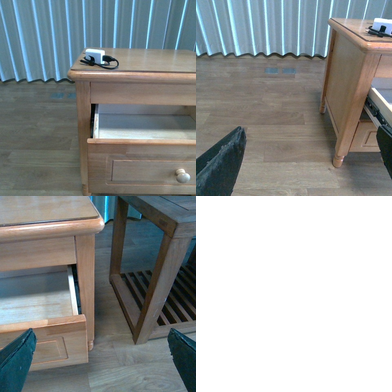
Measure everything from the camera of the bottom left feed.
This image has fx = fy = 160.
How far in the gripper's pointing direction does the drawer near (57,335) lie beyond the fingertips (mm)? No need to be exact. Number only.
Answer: 110
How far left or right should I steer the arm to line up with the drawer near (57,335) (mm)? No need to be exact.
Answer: 52 to the left
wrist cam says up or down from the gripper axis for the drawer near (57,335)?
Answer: down
